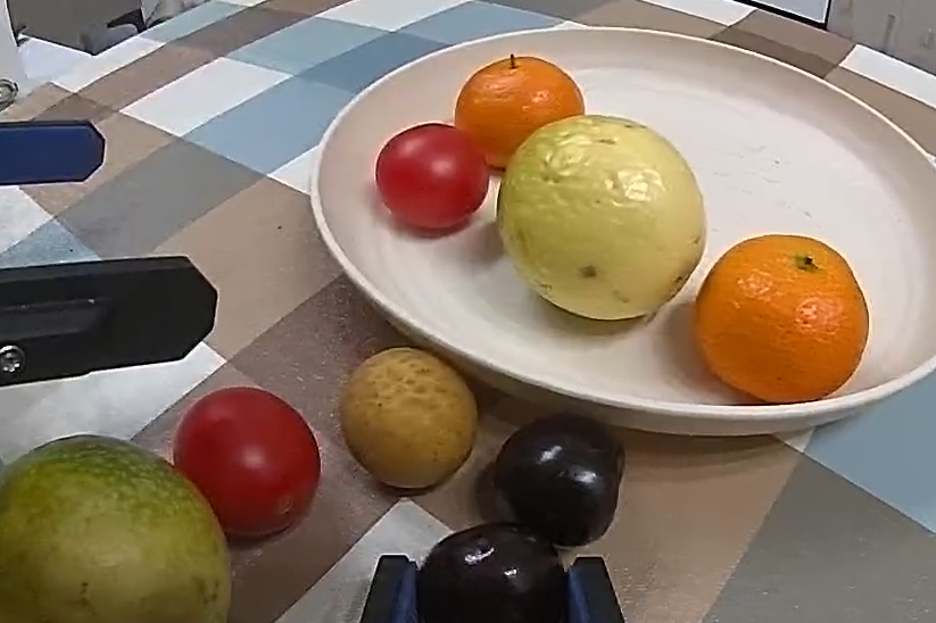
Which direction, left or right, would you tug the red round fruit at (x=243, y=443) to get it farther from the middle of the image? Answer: Left
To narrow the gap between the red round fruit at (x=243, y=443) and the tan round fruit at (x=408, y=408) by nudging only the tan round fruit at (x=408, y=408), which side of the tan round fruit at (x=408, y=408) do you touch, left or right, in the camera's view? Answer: Right
